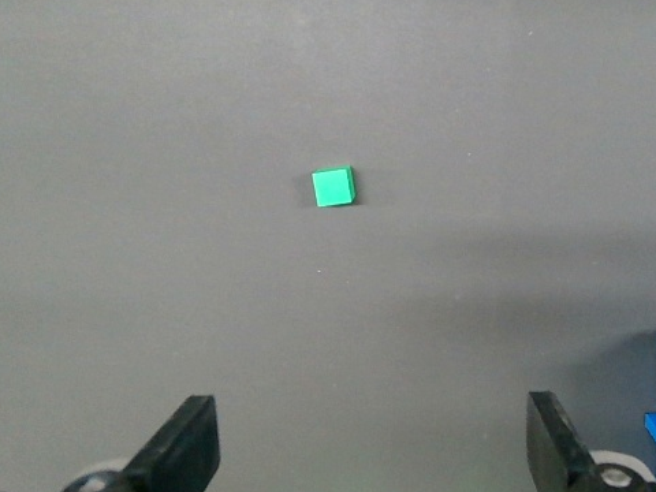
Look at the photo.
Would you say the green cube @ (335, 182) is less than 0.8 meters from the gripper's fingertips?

Yes.

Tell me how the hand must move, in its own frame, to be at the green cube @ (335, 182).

Left by 0.066 meters, then up by 0.076 meters, then forward by 0.404 meters.

